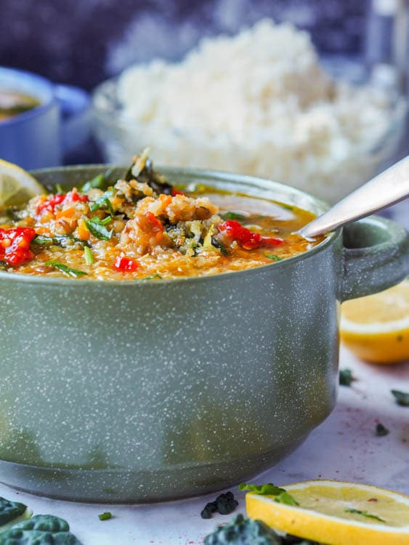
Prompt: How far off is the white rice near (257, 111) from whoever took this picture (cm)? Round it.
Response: ~78 cm

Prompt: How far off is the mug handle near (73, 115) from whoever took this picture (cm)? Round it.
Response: ~80 cm

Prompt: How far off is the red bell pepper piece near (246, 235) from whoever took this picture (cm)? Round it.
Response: ~48 cm

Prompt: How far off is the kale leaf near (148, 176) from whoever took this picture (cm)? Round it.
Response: ~52 cm

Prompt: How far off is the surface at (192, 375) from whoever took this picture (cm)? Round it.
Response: ~43 cm

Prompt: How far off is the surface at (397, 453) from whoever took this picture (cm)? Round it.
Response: ~49 cm

